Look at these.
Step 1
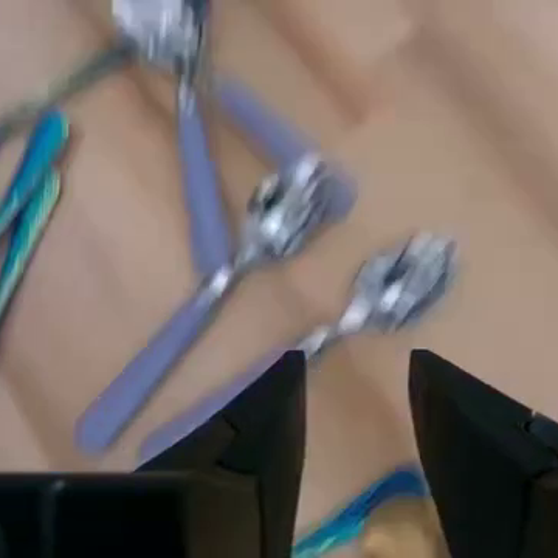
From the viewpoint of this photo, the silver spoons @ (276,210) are 23.2 centimeters away.
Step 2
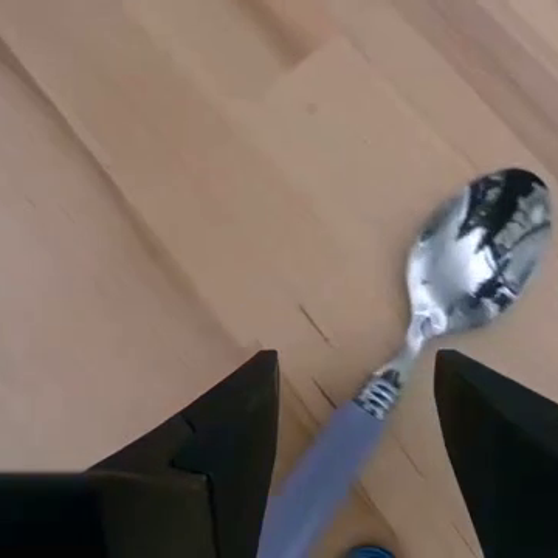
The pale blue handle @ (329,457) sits 3.9 centimeters from the gripper's fingertips.
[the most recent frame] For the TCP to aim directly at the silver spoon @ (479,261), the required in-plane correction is 3.4 centimeters to the right and 1.3 centimeters up.
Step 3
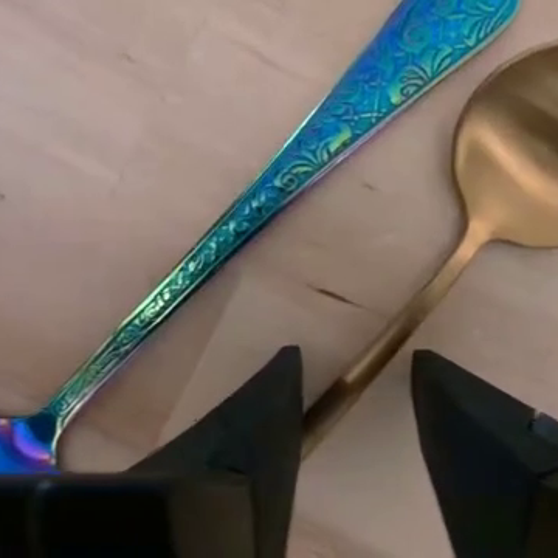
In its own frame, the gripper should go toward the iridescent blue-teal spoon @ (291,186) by 1.6 centimeters to the left and 3.8 centimeters up.
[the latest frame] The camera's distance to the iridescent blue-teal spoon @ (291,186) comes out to 10.1 centimeters.
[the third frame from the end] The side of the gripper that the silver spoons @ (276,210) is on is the left.
